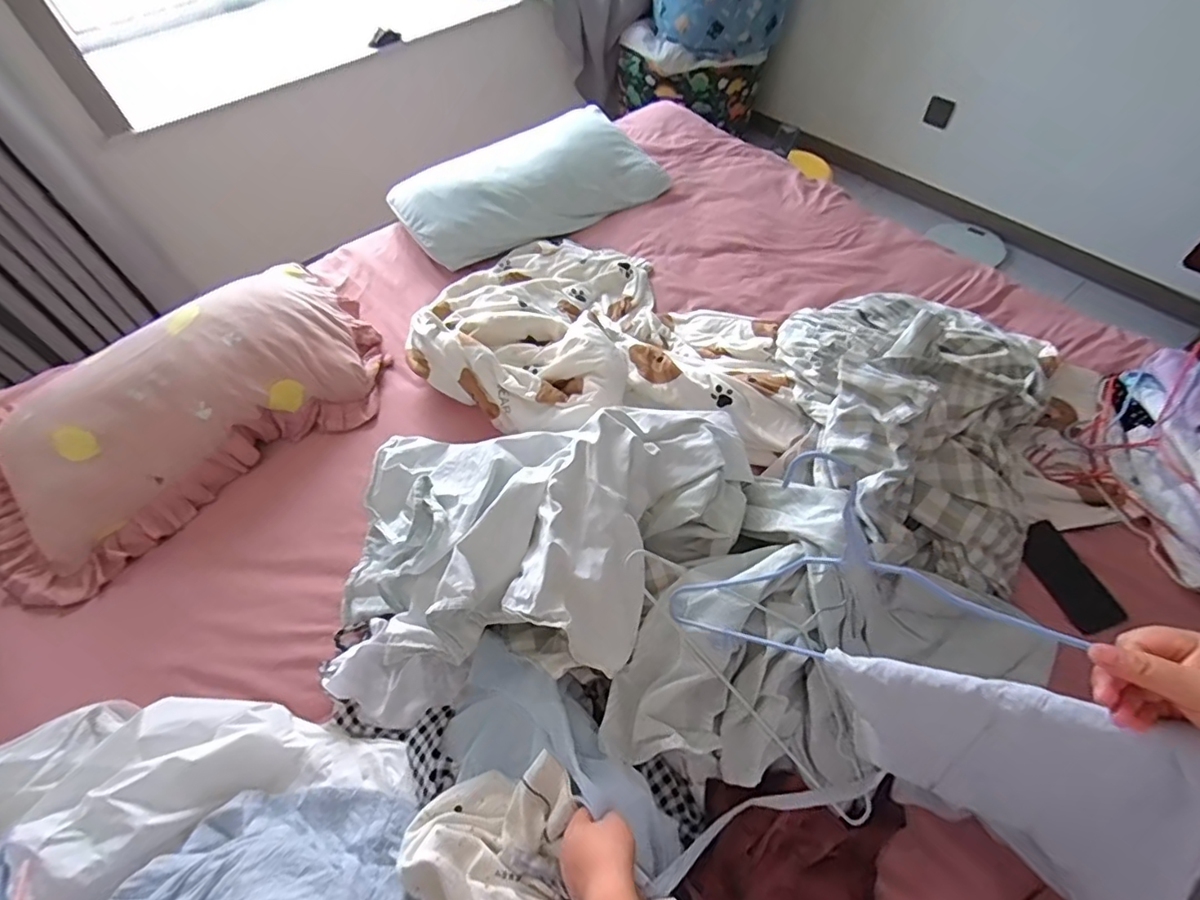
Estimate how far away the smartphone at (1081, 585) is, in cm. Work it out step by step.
Edge pixels: (1030, 526), (1114, 627)
Real size across the view ≈ 19.4 cm
Size in pixels = sqrt((1114 - 1030)^2 + (627 - 526)^2) = 131 px
Focal length ≈ 560 px
Depth = focal length * real size / size in pixels = 560 * 19.4 / 131 = 82.9 cm
